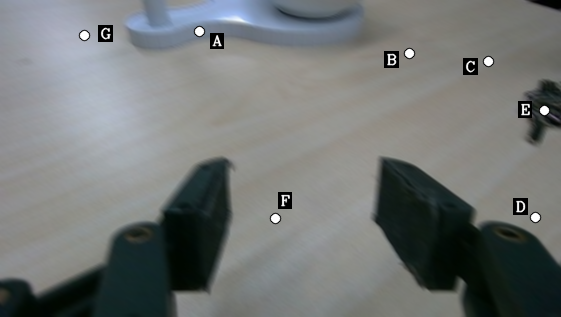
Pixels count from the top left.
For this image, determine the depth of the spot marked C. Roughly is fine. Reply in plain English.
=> Close to 0.29 m.
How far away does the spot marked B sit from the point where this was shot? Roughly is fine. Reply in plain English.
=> 0.29 m, roughly.
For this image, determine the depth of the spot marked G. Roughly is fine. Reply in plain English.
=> The camera is 0.26 m from the spot marked G.
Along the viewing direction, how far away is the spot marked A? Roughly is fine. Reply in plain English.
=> Close to 0.27 m.
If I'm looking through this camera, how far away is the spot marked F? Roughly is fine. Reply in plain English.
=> That's 0.14 m.
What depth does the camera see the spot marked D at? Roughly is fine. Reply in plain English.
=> I'd say 0.15 m.
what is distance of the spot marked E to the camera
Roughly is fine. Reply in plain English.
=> Somewhere near 0.22 m.
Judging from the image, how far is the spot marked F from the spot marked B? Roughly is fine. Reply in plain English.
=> That's roughly 0.24 m.
